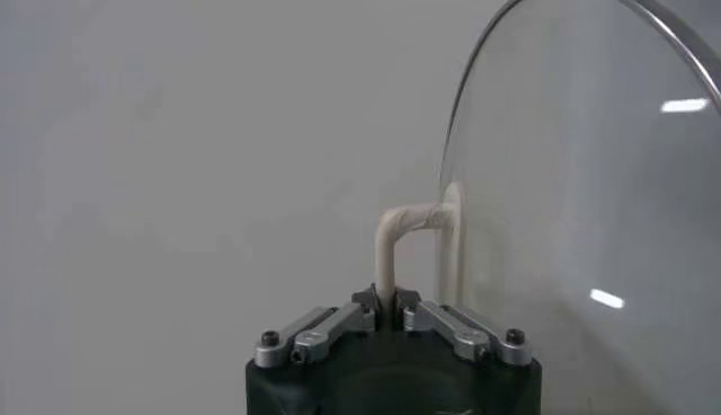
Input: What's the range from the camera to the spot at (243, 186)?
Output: The spot at (243, 186) sits about 50.6 cm away.
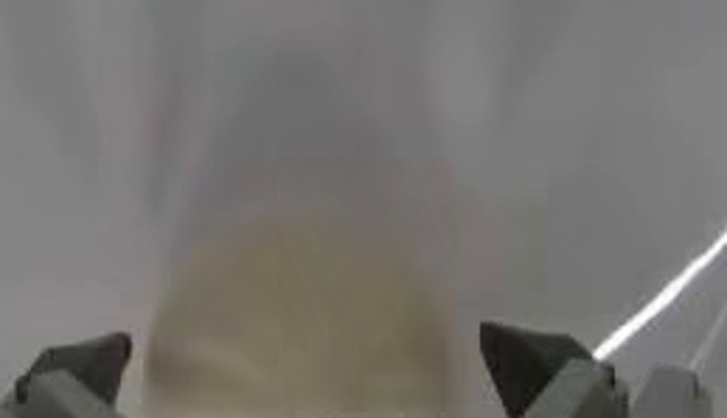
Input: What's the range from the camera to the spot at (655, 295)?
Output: The spot at (655, 295) sits about 27.3 cm away.
